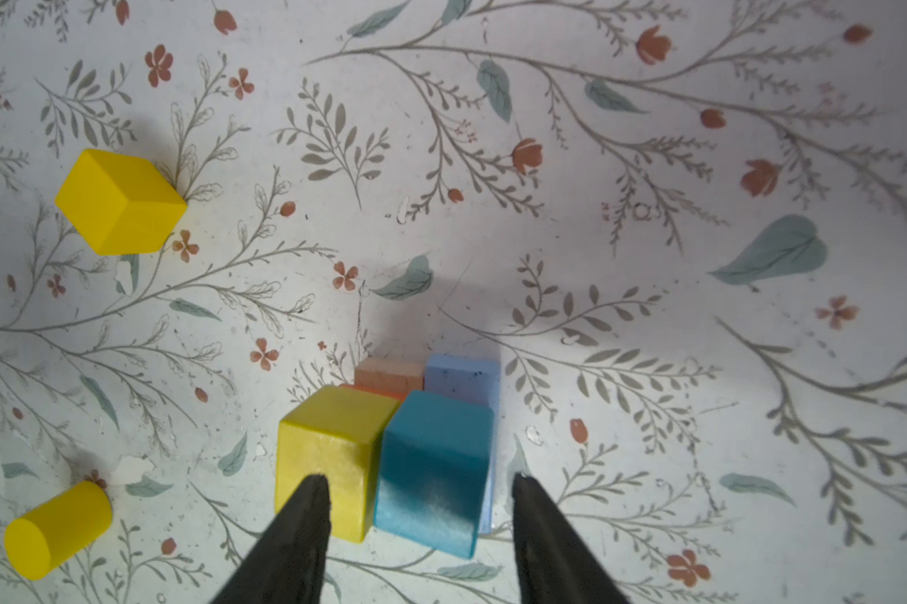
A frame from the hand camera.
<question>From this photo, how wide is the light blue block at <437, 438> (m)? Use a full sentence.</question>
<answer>The estimated width of the light blue block at <437, 438> is 0.03 m.</answer>
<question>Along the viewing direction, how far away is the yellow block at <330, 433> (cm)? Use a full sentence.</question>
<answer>The yellow block at <330, 433> lies at roughly 11 cm from the camera.</answer>
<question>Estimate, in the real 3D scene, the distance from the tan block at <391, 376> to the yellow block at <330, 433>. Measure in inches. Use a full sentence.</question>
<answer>The vector from the tan block at <391, 376> to the yellow block at <330, 433> has a length of 2 in.</answer>
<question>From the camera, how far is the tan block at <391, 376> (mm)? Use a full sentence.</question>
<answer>In this image, the depth of the tan block at <391, 376> is roughly 152 mm.</answer>
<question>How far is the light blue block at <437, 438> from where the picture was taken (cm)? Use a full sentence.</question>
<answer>The depth of the light blue block at <437, 438> is 11 cm.</answer>
